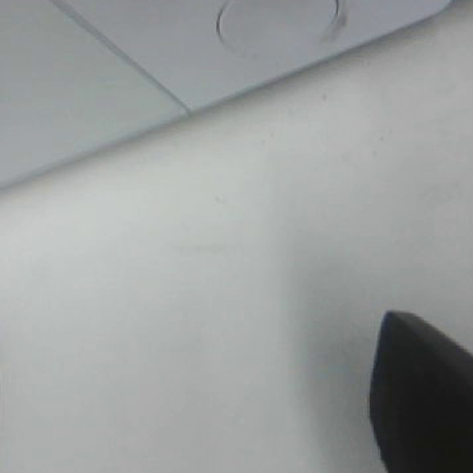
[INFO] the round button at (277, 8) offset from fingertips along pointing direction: 87 mm
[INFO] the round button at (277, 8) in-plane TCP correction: Right 29 mm, up 53 mm
